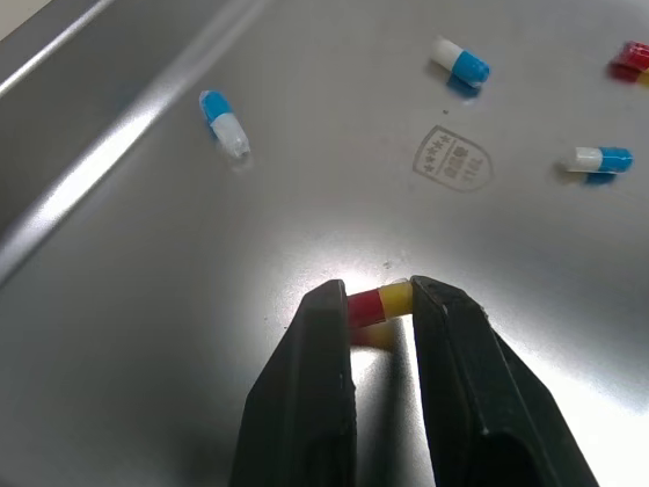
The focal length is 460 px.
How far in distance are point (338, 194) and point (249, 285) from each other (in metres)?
0.037

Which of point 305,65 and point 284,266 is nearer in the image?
point 284,266

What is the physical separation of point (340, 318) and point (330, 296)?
10 mm

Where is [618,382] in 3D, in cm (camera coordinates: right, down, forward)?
(7.3, 3.4, 10.9)

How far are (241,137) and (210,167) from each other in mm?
13

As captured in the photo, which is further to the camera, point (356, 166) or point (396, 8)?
point (396, 8)

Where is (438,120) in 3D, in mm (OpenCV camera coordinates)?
(37, -40, 146)

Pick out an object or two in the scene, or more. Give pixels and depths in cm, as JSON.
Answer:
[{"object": "red-yellow capsule", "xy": [377, 303], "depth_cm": 10.2}]

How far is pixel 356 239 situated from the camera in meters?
0.125

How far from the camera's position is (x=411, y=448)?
0.328ft

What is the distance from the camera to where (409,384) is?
10.7 cm

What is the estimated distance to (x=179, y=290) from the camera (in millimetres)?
116

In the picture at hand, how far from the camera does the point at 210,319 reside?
11.3cm

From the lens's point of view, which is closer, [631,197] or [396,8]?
[631,197]

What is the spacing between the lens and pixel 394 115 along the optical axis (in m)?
0.146

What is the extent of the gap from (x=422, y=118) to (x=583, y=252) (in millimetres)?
63

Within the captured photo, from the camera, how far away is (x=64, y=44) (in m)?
0.122

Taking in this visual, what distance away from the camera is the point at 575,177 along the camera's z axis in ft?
0.454
